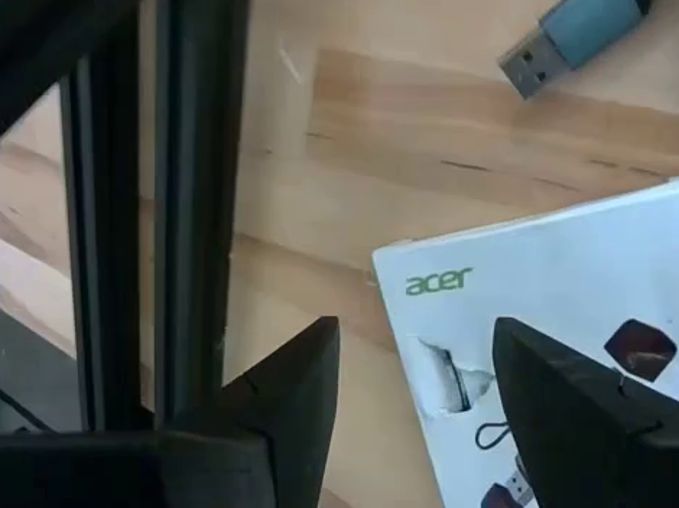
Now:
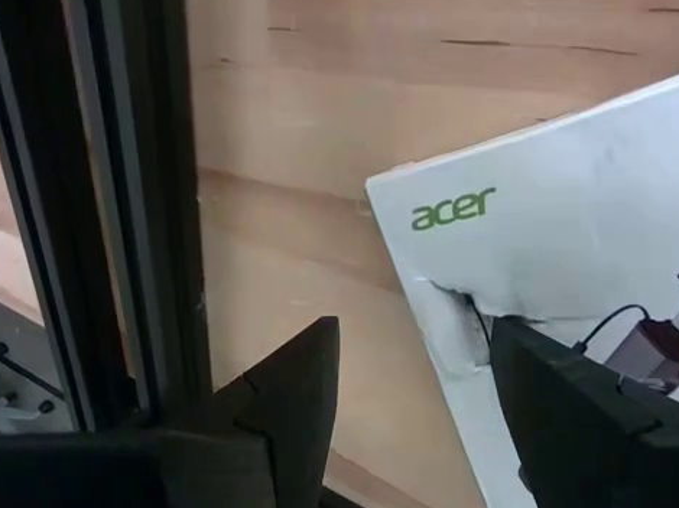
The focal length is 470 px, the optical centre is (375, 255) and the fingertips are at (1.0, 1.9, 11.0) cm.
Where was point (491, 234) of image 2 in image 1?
[467, 303]
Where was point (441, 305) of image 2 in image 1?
[425, 357]
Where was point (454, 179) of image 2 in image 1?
[441, 258]
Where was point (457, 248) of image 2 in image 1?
[440, 313]
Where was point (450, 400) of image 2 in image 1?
[427, 440]
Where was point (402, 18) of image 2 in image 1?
[410, 141]
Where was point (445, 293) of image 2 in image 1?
[429, 348]
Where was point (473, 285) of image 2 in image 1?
[450, 343]
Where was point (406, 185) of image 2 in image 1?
[404, 259]
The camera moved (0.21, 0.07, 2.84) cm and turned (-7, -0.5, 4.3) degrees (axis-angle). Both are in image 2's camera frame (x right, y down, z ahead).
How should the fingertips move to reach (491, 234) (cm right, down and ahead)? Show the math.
Same point in image 1: (467, 303)
Lens distortion: small
With the camera's turn undone = (467, 303) rotated by (7, 0.5, -4.3) degrees = (472, 238)
Shift in x = 472 - 491 = -19 px
Pixels from centre = 472 - 375 = 97 px
Depth = (focal length * move right - pixels from centre * move ahead) / shift = (470 * 0.21 - 97 * 2.84) / (-19) = (98.7 - 275.48) / (-19) = -176.78 / (-19) = 9.3 cm
Right of the camera = (x - centre x) * depth / focal length = (491 - 375) * 9.3 / 470 = 2.3 cm
Down from the camera = (y - centre y) * depth / focal length = (234 - 255) * 9.3 / 470 = -0.4 cm
Offset = (right, down, depth) - fingertips = (2.3, -0.4, 9.3) - (1.0, 1.9, 11.0) = (1.3, -2.3, -1.7) cm
Between the fingers? no
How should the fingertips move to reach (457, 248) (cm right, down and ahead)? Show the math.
Same point in image 1: (440, 313)
Lens distortion: small, but the parallax is too slight for a reliable depth
Estimated depth ~ 10.3 cm
Right of the camera = (x - centre x) * depth / focal length = (457 - 375) * 10.3 / 470 = 1.8 cm
Down from the camera = (y - centre y) * depth / focal length = (248 - 255) * 10.3 / 470 = -0.2 cm
Offset = (right, down, depth) - fingertips = (1.8, -0.2, 10.3) - (1.0, 1.9, 11.0) = (0.8, -2.1, -0.7) cm
Between the fingers? no
